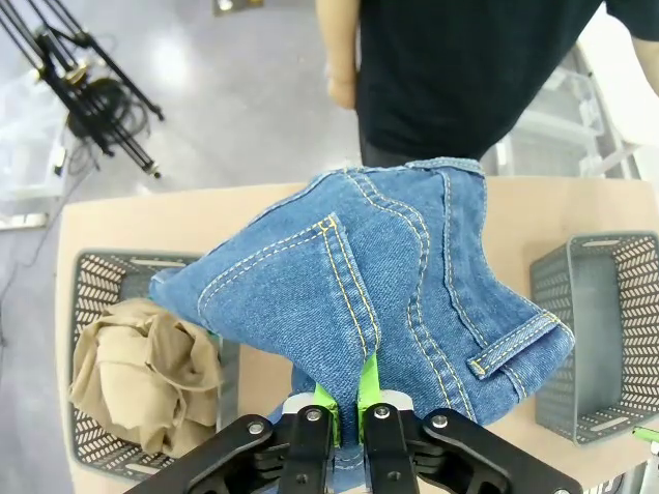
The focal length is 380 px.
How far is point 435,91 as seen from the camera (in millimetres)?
527

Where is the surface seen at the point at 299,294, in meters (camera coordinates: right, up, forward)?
(-0.010, -0.017, 0.131)

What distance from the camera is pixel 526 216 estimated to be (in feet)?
1.86

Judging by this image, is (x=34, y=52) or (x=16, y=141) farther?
(x=16, y=141)

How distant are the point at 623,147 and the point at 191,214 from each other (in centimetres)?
116.8

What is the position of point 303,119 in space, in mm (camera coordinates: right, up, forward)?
(-115, 556, 1575)

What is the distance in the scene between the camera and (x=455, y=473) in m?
0.09

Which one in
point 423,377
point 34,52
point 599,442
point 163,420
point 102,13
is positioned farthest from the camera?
point 102,13

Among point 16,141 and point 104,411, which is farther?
point 16,141

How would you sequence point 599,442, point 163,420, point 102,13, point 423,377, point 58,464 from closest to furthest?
1. point 423,377
2. point 163,420
3. point 599,442
4. point 58,464
5. point 102,13

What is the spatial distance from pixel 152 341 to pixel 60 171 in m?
1.64

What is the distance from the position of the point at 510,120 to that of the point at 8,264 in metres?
2.17

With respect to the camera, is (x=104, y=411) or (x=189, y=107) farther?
(x=189, y=107)

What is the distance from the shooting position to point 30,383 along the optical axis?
4.233 ft

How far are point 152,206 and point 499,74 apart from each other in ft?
1.91

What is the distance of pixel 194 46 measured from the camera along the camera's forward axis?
1.68 m

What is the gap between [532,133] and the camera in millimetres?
1517

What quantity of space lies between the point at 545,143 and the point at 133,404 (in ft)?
5.97

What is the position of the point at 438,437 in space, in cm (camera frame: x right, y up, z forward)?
(2.9, -5.1, 8.9)

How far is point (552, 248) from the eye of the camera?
55.7cm

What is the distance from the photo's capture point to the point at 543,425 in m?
0.47

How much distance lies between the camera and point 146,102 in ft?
4.59

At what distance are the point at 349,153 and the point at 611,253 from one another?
1.16 meters
